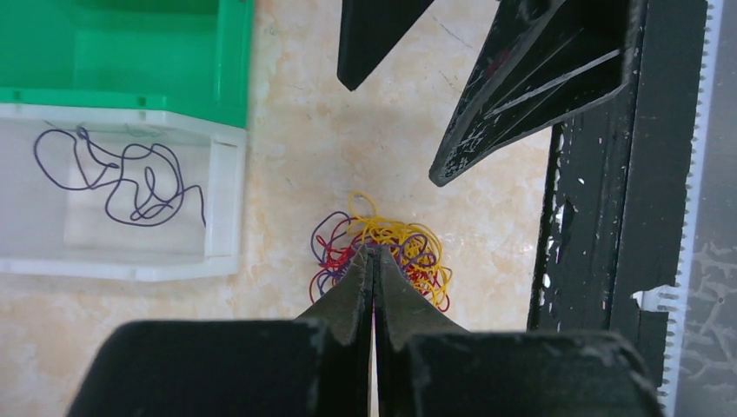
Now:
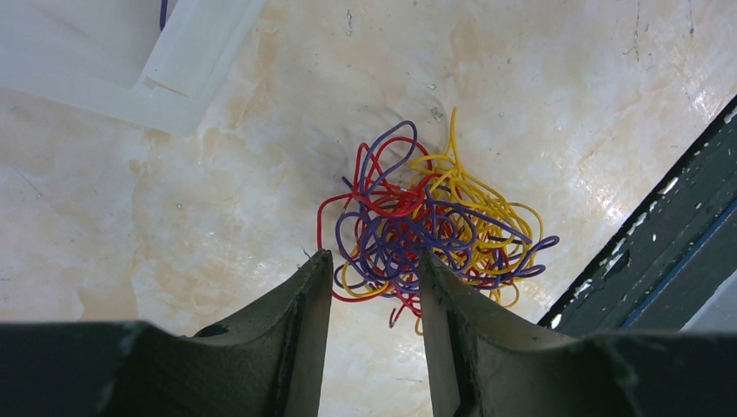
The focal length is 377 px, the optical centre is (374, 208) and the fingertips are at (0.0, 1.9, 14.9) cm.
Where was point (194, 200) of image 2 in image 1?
[261, 305]
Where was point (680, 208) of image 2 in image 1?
[583, 150]
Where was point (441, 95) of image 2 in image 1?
[355, 186]
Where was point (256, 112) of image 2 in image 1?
[269, 247]
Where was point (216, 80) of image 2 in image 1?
[237, 242]
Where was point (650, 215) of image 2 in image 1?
[561, 168]
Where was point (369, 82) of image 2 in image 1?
[314, 203]
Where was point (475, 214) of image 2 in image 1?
[386, 242]
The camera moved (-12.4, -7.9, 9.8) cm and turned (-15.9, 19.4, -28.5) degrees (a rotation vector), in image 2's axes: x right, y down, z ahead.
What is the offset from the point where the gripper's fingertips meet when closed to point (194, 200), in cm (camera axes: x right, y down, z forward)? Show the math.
Match in image 1: (261, 305)
Lens distortion: small
Without the rotation = (261, 305) rotated by (15.9, -19.4, 28.5) degrees = (93, 97)
Parallax in y = 97 - 200 = -103 px
Pixels from centre = 97 - 208 = -111 px
Depth = (focal length * move down - pixels from centre * move ahead) / parallax = (377 * (-7.9) - (-111) * 9.8) / (-103) = (-2978.3 - (-1087.8)) / (-103) = -1890.5 / (-103) = 18.4 cm
Right of the camera = (x - centre x) * depth / focal length = (194 - 374) * 18.4 / 377 = -8.8 cm
Down from the camera = (y - centre y) * depth / focal length = (200 - 208) * 18.4 / 377 = -0.4 cm
From the fingertips = (right, down, depth) - fingertips = (-8.8, -0.4, 18.4) - (0.0, 1.9, 14.9) = (-8.8, -2.3, 3.5) cm
Would the fingertips close on that exact spot? no
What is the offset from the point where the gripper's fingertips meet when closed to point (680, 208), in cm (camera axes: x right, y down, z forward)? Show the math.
Match in image 1: (583, 150)
Lens distortion: small
Without the rotation = (583, 150) rotated by (15.9, -19.4, 28.5) degrees = (473, 126)
Parallax in x = 473 - 680 = -207 px
Pixels from centre = 473 - 374 = 99 px
Depth = (focal length * move right - pixels from centre * move ahead) / parallax = (377 * (-12.4) - 99 * 9.8) / (-207) = (-4674.8 - 970.2) / (-207) = -5645 / (-207) = 27.3 cm
Right of the camera ~ 22.5 cm
Down from the camera ~ 0.0 cm
From the fingertips = (right, down, depth) - fingertips = (22.5, 0.0, 27.3) - (0.0, 1.9, 14.9) = (22.5, -1.9, 12.4) cm
Would the fingertips close on that exact spot? no
